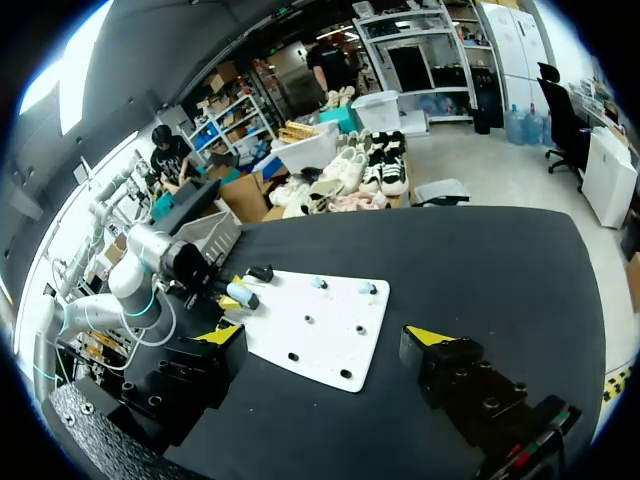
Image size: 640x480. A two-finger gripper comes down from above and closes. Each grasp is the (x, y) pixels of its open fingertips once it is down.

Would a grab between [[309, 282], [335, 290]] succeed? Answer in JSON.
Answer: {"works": true}

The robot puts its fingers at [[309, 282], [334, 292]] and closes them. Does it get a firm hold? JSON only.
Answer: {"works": true}

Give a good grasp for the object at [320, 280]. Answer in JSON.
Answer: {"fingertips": [[312, 294], [332, 279]]}

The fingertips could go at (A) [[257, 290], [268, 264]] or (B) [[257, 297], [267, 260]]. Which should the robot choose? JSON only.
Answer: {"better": "A", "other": "blocked"}

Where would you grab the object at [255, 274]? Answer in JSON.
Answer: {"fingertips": [[248, 278], [280, 276]]}

